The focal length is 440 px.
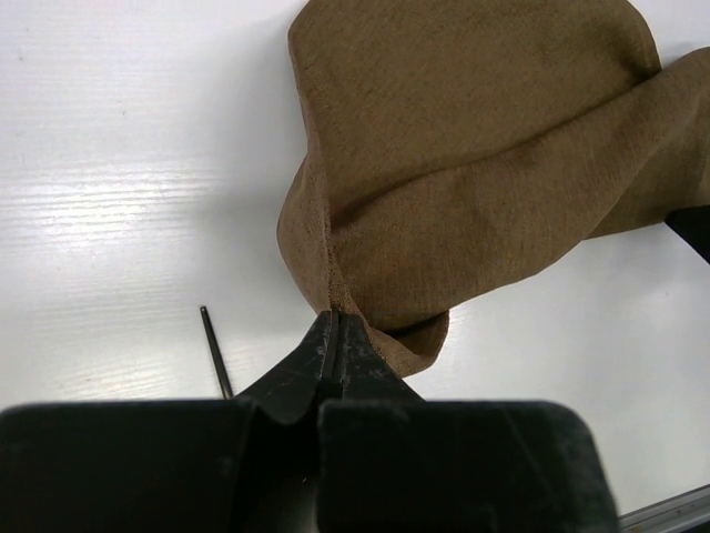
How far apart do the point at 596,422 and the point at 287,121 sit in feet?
1.355

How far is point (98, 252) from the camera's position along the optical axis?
283mm

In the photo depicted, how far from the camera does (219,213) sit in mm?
302

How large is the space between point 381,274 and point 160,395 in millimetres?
179

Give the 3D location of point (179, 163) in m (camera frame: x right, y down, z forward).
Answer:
(-0.120, -0.073, 0.290)

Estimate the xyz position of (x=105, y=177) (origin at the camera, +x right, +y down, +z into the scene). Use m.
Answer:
(-0.163, -0.062, 0.278)

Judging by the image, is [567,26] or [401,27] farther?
[567,26]

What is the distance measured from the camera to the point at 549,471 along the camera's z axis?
1.21 inches

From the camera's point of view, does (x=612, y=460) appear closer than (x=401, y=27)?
No

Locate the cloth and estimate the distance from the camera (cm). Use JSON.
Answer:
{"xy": [477, 167], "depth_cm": 32.8}

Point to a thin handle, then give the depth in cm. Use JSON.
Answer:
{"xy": [215, 353], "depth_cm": 31.3}

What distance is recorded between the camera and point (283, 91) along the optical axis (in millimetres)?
303

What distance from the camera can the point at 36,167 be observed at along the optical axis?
26.5cm

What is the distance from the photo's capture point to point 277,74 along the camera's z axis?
0.301m

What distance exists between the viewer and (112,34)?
0.267m

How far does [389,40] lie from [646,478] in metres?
0.518

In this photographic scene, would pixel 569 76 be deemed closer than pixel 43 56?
No

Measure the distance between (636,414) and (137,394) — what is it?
18.86 inches

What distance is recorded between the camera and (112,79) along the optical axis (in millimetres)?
271
